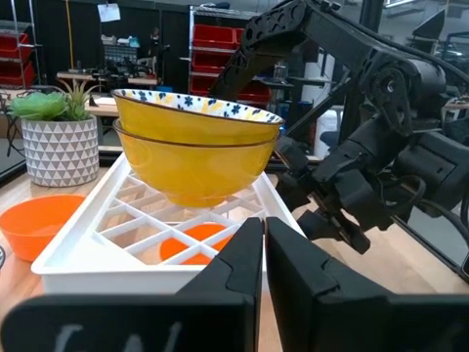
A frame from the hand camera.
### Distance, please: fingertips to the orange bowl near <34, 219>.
About 43.6 centimeters.

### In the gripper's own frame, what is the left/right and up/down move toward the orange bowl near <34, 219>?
29.0 centimeters to the left, then 14.5 centimeters down.

